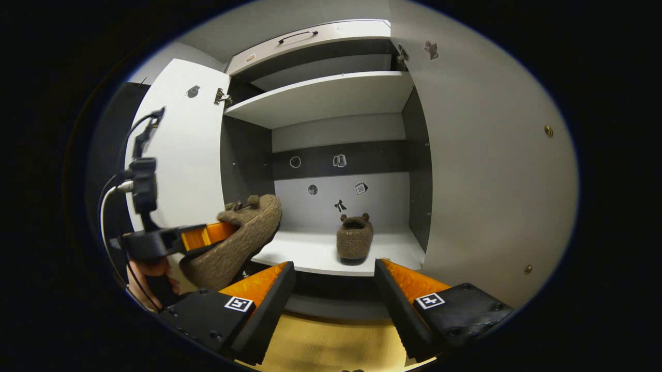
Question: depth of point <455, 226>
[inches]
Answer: 6.3 inches.

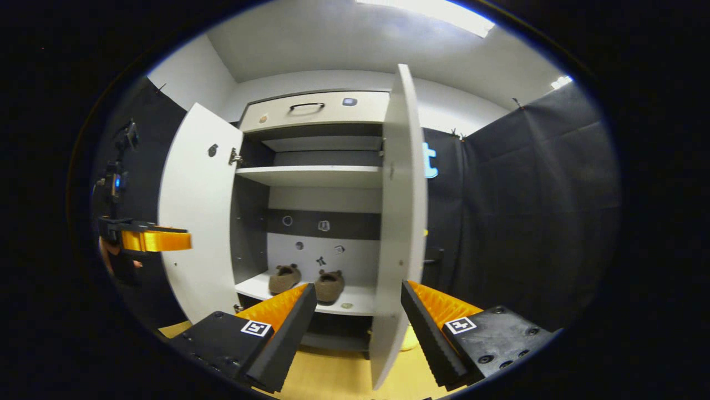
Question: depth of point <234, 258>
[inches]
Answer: 18.5 inches.

